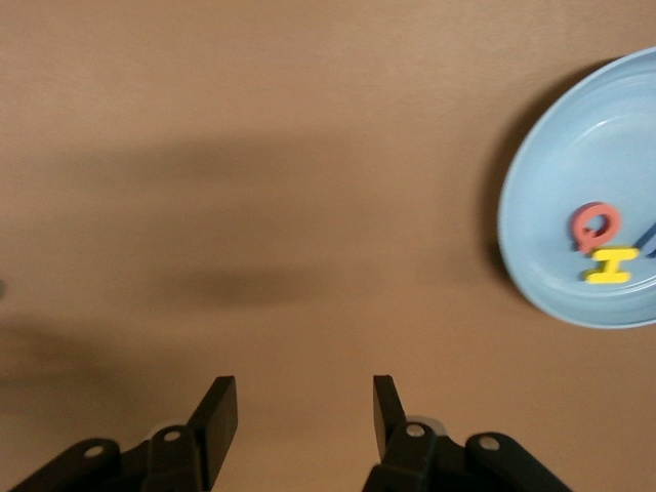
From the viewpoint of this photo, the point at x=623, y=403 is 359 mm away.
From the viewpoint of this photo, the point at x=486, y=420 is 367 mm away.
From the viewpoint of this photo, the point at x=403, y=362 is 345 mm away.
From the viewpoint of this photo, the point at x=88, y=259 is 315 mm away.
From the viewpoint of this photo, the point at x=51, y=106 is 274 mm away.
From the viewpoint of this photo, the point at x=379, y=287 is 320 mm away.
